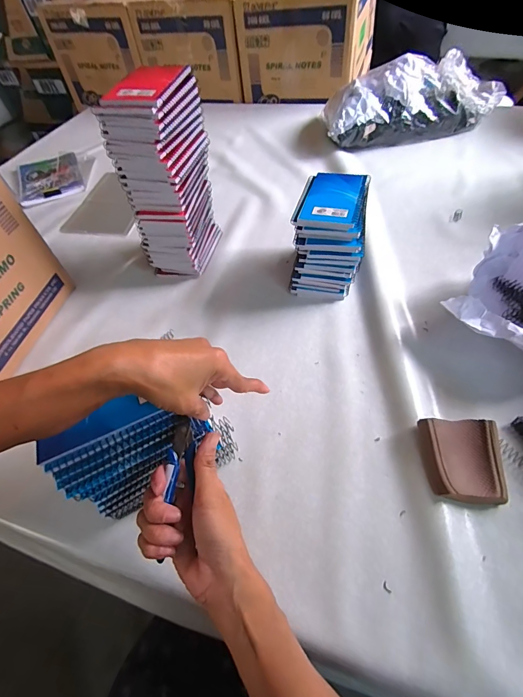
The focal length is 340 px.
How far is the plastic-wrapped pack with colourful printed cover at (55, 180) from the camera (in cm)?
90.5
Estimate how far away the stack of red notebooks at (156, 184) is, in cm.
56.7
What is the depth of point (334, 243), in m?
0.50
